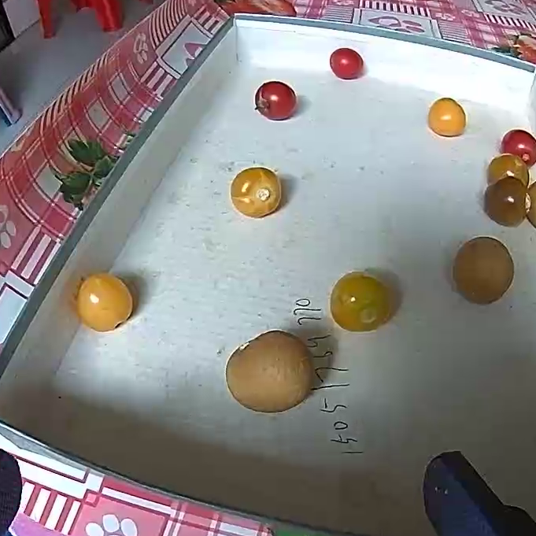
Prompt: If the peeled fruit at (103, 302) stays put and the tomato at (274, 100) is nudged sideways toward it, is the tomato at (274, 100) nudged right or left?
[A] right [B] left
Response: B

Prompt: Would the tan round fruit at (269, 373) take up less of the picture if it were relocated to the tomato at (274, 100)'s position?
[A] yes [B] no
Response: A

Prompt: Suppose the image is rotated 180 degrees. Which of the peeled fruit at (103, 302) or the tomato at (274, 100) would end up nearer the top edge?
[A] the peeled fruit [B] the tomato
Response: A

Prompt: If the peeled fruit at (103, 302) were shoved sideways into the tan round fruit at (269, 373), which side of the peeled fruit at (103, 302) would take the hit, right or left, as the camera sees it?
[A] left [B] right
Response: B

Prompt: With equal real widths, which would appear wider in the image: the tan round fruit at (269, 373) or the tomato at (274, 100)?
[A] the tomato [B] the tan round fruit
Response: B

